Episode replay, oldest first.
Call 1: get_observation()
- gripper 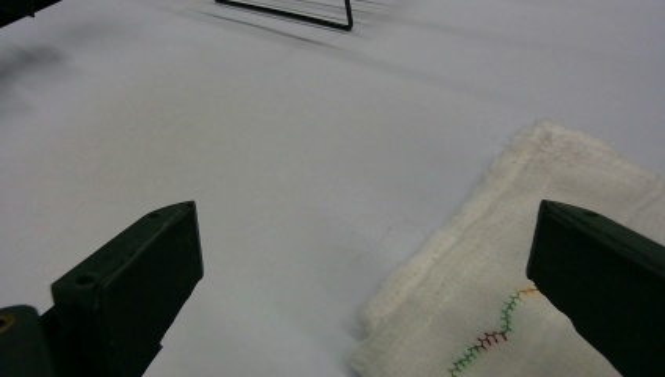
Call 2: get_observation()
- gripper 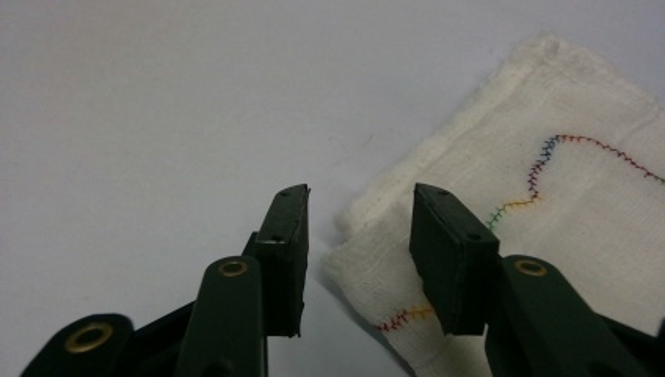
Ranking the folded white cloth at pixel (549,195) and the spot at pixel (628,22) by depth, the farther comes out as the spot at pixel (628,22).
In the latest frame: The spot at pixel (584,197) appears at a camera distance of 129 mm.
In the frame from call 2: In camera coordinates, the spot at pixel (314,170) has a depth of 138 mm.
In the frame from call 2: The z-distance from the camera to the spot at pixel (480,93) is 155 mm.
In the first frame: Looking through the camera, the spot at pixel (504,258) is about 142 mm away.
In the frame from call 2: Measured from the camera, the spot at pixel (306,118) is 151 mm away.
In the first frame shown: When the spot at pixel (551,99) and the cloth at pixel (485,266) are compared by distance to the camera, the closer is the cloth at pixel (485,266).
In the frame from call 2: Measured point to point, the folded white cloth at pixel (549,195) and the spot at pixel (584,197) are 13 mm apart.
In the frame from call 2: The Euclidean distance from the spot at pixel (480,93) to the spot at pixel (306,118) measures 80 mm.
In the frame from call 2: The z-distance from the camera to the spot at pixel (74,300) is 117 mm.
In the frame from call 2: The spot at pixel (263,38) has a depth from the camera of 175 mm.
